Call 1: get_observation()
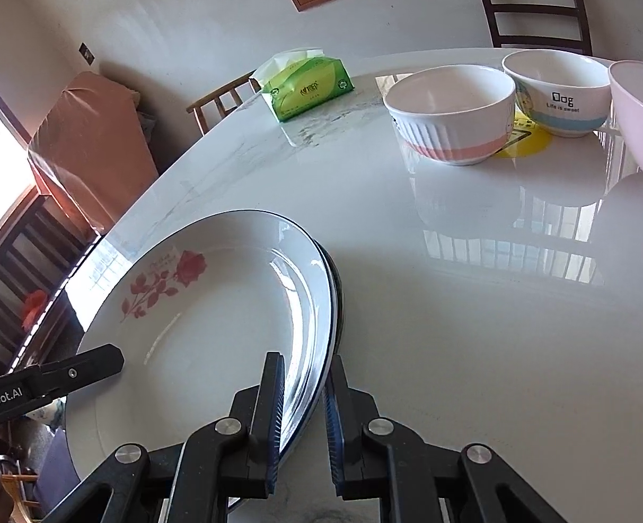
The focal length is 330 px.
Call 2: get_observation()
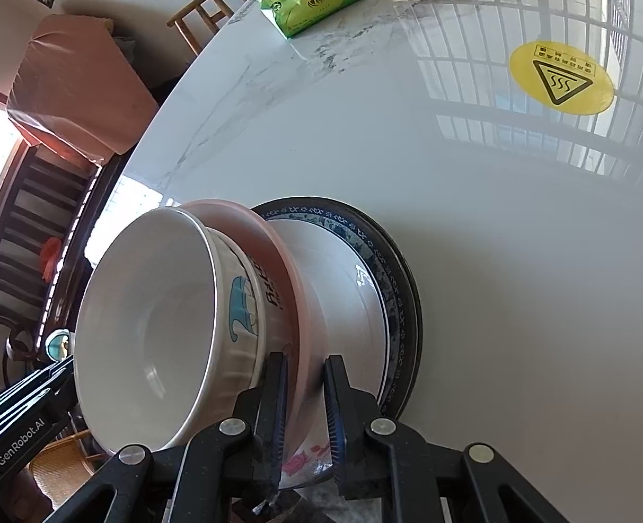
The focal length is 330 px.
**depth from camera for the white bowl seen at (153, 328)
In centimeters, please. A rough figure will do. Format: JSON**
{"answer_cm": 17}

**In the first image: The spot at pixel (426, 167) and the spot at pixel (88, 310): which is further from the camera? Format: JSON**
{"answer": "spot at pixel (88, 310)"}

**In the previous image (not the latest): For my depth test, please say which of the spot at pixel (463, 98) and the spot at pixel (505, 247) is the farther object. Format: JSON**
{"answer": "spot at pixel (463, 98)"}

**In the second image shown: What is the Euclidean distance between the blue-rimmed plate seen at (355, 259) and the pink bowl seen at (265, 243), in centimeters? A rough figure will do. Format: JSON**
{"answer_cm": 6}

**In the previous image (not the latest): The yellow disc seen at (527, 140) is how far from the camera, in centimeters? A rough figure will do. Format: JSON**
{"answer_cm": 24}

